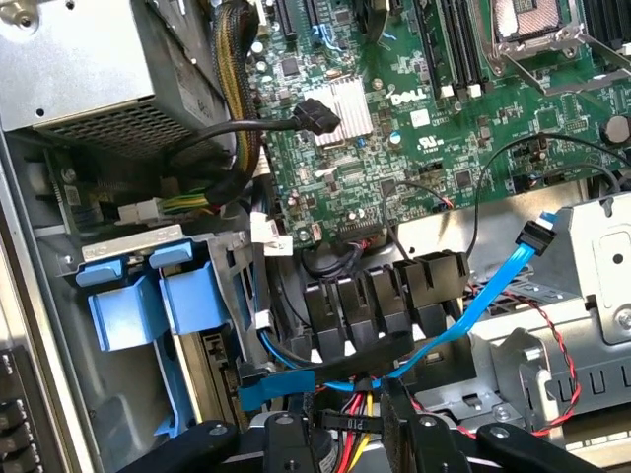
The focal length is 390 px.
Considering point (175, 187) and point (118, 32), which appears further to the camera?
point (175, 187)

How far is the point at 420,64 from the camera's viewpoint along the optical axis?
0.296 metres

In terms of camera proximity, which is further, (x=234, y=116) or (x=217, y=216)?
(x=217, y=216)

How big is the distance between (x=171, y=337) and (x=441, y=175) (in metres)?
0.224

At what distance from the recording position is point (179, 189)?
29.9cm

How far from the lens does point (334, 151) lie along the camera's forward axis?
29.9cm

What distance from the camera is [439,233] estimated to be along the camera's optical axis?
0.319 meters

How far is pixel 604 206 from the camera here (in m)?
0.221

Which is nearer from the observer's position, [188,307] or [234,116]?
[188,307]

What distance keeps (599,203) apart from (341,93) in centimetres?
18.2

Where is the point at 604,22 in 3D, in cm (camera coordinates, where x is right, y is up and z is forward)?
(21.9, 16.5, 29.0)

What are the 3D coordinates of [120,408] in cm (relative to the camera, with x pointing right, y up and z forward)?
(-9.7, -8.4, 19.3)

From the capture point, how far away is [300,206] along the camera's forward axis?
302 mm

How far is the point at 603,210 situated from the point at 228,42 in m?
0.233

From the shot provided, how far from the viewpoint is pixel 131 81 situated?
152 mm

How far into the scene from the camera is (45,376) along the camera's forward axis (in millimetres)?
156

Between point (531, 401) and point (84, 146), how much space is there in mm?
249
